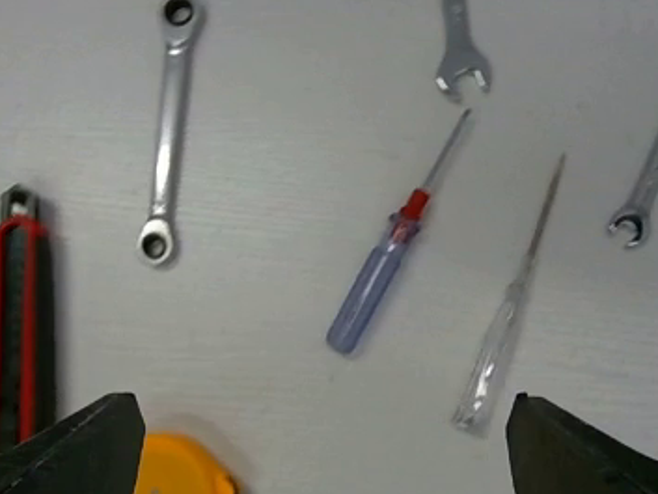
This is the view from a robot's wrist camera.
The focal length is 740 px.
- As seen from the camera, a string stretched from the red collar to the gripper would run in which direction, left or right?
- left
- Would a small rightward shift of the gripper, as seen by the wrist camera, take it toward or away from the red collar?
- toward
